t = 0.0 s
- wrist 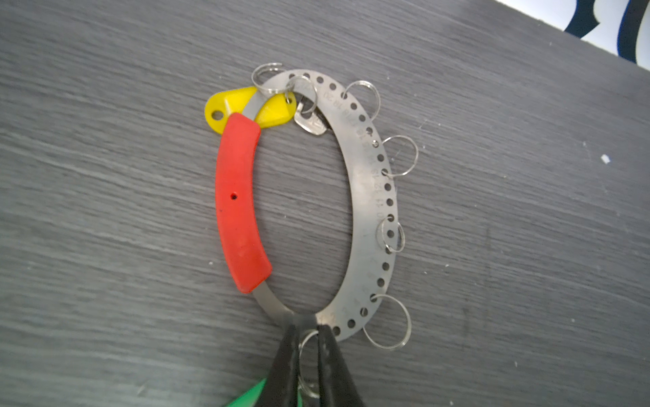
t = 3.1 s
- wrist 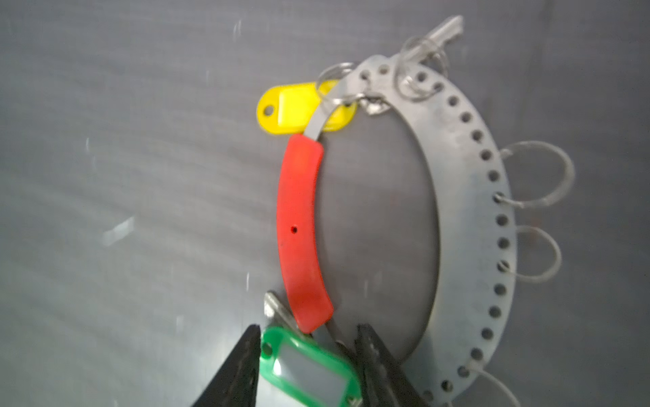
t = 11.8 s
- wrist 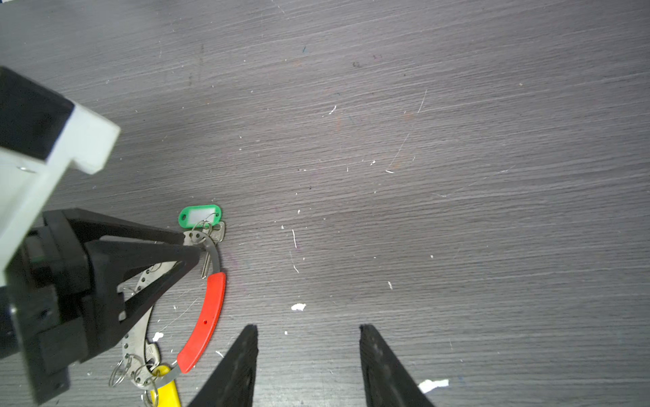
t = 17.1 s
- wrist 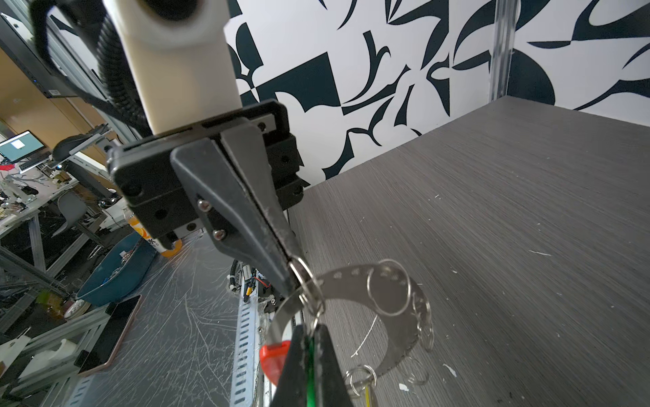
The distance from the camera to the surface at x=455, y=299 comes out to 13.1 inches.
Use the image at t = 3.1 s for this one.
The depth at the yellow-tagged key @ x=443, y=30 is 4.0 inches.
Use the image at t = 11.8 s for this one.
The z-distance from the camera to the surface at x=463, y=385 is 6.7 inches.
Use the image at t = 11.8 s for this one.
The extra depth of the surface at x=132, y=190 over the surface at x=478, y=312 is 3.2 inches.
